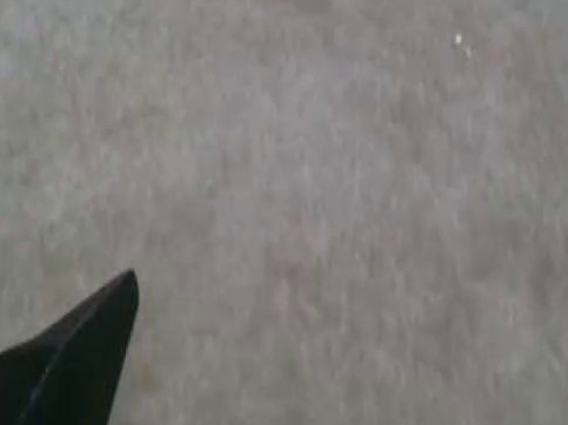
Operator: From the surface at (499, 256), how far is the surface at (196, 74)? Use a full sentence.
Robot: The segment joining the surface at (499, 256) and the surface at (196, 74) has a length of 24.9 centimeters.
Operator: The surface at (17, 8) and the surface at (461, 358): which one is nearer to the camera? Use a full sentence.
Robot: Depth-wise, of the surface at (17, 8) and the surface at (461, 358), the nearer is the surface at (461, 358).
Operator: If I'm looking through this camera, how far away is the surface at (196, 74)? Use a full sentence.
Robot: From the viewpoint of this photo, the surface at (196, 74) is 45.7 centimeters away.
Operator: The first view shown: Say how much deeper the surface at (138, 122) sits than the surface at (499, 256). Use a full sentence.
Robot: How much farther the surface at (138, 122) is than the surface at (499, 256) from the camera: 5.8 centimeters.
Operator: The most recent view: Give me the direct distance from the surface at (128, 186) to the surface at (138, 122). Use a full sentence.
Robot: The direct distance between the surface at (128, 186) and the surface at (138, 122) works out to 4.9 centimeters.
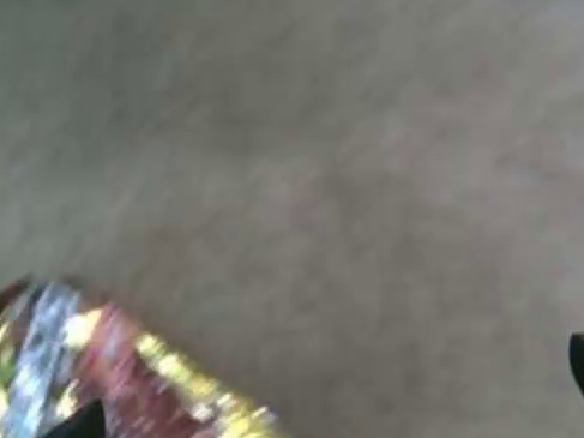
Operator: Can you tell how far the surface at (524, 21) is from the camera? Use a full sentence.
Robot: In this image, the depth of the surface at (524, 21) is roughly 45.8 centimeters.
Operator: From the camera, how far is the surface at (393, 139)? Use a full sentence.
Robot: Measured from the camera, the surface at (393, 139) is 37.8 centimeters away.
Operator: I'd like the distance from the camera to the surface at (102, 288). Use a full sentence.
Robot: The z-distance from the camera to the surface at (102, 288) is 29.6 centimeters.
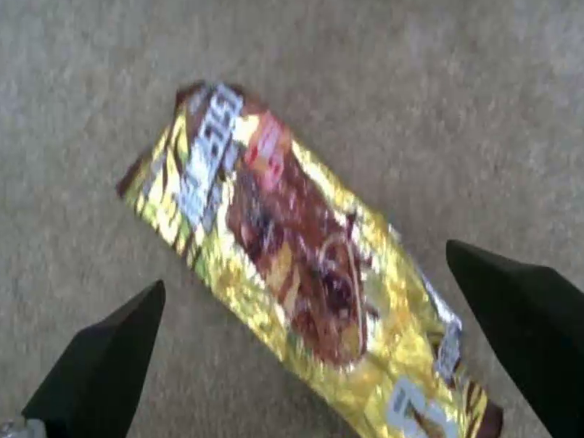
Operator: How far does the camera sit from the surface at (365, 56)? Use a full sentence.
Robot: Looking through the camera, the surface at (365, 56) is about 20.3 centimeters away.
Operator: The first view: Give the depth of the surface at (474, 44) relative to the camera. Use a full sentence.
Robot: The distance between the lens and the surface at (474, 44) is 49.3 centimeters.
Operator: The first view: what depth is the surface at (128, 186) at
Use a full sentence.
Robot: Looking through the camera, the surface at (128, 186) is about 39.5 centimeters away.
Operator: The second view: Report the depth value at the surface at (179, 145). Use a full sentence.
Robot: The depth of the surface at (179, 145) is 34.5 centimeters.
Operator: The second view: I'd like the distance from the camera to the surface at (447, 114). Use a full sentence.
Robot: The depth at the surface at (447, 114) is 39.7 centimeters.
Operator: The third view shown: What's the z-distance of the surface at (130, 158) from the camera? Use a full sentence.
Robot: The photo places the surface at (130, 158) at a depth of 18.2 centimeters.
